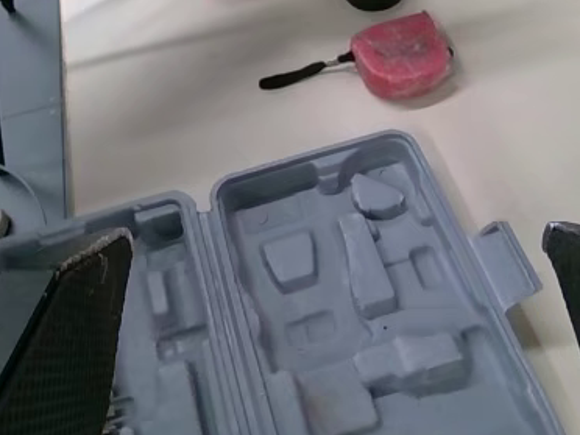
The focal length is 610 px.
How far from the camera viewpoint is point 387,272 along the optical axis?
0.316 metres

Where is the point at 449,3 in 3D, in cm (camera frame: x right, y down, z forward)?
(11.3, -15.1, 42.8)

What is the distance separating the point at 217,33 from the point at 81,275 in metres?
0.377

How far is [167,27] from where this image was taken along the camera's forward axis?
43.8 cm

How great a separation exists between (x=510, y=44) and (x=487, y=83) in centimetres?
4.1

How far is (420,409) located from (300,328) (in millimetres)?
68

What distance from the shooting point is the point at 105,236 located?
0.096 m

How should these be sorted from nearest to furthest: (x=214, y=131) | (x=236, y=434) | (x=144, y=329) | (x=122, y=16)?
(x=236, y=434), (x=144, y=329), (x=214, y=131), (x=122, y=16)

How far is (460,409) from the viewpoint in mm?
281

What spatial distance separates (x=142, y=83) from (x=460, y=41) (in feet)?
0.708

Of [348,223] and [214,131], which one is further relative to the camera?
[214,131]

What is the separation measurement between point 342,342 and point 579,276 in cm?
21.5

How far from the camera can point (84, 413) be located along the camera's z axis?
0.078 meters

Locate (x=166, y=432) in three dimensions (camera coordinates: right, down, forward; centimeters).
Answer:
(-5.5, 9.6, 27.7)

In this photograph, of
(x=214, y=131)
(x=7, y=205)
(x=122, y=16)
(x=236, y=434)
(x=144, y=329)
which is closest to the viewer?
(x=236, y=434)

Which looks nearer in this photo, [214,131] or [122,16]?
[214,131]

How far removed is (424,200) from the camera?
331mm

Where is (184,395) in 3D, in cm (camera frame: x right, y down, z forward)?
(-4.8, 8.2, 28.4)

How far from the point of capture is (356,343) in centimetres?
29.8

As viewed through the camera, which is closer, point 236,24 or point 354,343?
point 354,343

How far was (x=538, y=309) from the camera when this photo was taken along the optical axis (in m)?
0.303

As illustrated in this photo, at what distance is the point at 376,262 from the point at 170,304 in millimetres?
108

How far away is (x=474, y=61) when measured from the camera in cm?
39.7
